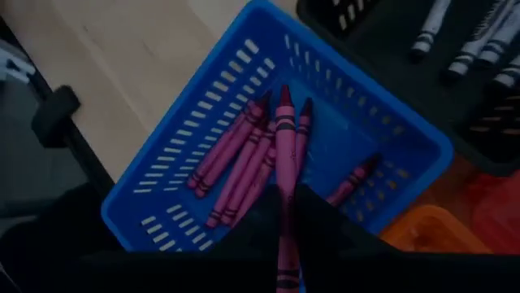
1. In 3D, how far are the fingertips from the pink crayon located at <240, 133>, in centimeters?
Approx. 7.8cm
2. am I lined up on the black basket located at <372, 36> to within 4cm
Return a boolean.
False
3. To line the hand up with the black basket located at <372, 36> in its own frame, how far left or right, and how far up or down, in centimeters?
Right by 5.5cm, then up by 6.3cm
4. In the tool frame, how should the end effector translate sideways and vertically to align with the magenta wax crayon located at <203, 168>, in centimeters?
Left by 5.3cm, then down by 2.4cm
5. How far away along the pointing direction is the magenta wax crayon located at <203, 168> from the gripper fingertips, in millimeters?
Approx. 74mm
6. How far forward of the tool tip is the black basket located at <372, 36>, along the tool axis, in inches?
Approx. 3.0in
